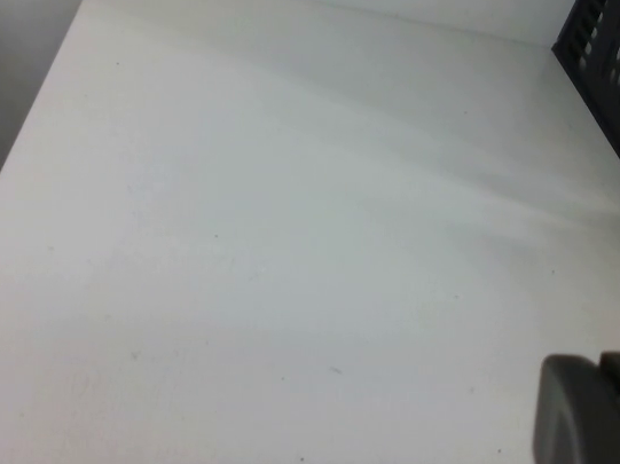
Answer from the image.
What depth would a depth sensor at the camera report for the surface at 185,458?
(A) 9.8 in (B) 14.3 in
(A)
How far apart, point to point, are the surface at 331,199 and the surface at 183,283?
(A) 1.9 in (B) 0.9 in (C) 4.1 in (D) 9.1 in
(C)
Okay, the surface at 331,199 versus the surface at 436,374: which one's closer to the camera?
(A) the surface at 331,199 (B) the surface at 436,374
(B)
